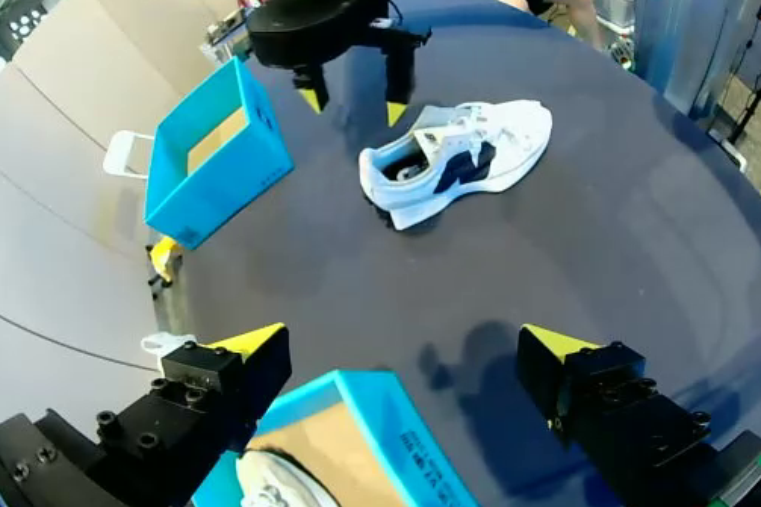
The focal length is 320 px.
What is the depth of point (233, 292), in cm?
49.8
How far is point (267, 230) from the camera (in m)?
0.538
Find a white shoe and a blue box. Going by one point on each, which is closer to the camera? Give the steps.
White shoe: at (471, 147), depth ≈ 39.2 cm
Blue box: at (188, 205), depth ≈ 50.2 cm
Comparison: 39.2 < 50.2
Closer to the camera: white shoe
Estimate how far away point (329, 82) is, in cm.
69.5
